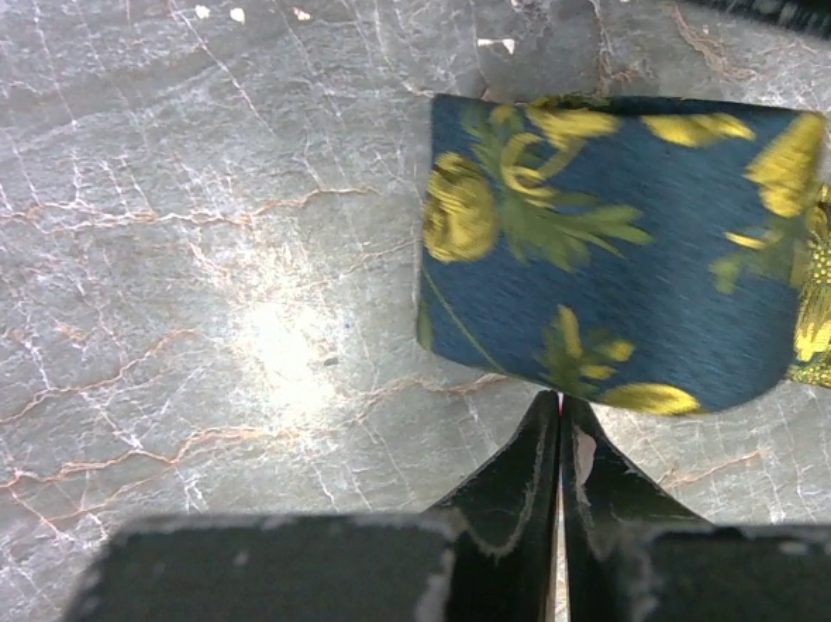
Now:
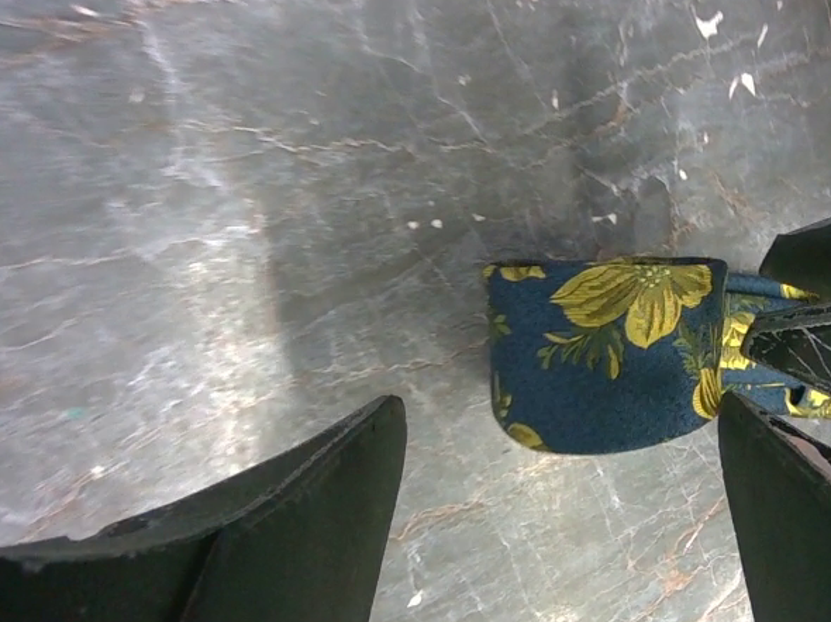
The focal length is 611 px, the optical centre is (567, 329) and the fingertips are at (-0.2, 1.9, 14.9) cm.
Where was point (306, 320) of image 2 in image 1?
[35, 128]
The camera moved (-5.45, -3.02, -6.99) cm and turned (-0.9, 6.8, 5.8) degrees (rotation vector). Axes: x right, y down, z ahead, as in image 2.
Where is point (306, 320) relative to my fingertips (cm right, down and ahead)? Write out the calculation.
Same point in image 1: (35, 128)
Lens distortion: small
Corrected for the turn = (35, 128) rotated by (0.9, -6.8, -5.8) degrees = (-133, 157)
Disparity in x = -133 - 306 = -439 px
Pixels from centre = -133 - 567 = -700 px
Depth = (focal length * move right - pixels from centre * move ahead) / disparity = (611 * (-5.45) - (-700) * (-6.99)) / (-439) = (-3329.95 - 4893) / (-439) = -8222.95 / (-439) = 18.7 cm
Right of the camera = (x - centre x) * depth / focal length = (306 - 567) * 18.7 / 611 = -8.0 cm
Down from the camera = (y - centre y) * depth / focal length = (320 - 329) * 18.7 / 611 = -0.3 cm
Offset = (right, down, depth) - fingertips = (-8.0, -0.3, 18.7) - (-0.2, 1.9, 14.9) = (-7.8, -2.2, 3.8) cm
Would closing now pinch that exact spot? no
